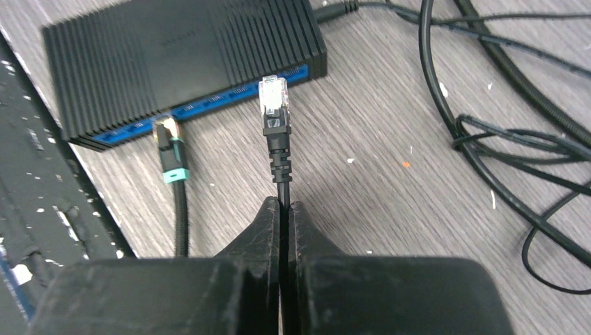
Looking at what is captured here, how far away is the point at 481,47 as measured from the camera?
166 millimetres

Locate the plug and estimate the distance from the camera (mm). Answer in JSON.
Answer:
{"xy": [273, 98], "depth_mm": 130}

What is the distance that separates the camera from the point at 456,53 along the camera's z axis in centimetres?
16.7

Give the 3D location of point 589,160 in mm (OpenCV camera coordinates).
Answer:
(149, -5, 149)

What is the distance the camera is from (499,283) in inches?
5.94

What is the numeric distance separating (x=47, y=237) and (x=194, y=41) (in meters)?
0.14

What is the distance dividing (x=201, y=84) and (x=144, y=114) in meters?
0.03

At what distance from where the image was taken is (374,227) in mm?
159

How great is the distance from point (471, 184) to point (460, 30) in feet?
0.28

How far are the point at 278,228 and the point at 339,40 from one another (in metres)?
0.12

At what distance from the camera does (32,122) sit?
181 millimetres

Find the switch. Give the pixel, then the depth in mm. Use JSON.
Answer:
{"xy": [174, 49], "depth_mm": 154}

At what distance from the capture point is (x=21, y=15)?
19.1 centimetres

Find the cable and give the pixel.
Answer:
(281, 185)

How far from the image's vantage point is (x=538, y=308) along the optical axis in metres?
0.15

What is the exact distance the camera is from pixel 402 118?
0.540ft

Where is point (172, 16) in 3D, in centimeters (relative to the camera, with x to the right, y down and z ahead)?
(-6.2, -8.1, 15.6)

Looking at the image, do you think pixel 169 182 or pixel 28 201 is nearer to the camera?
pixel 169 182
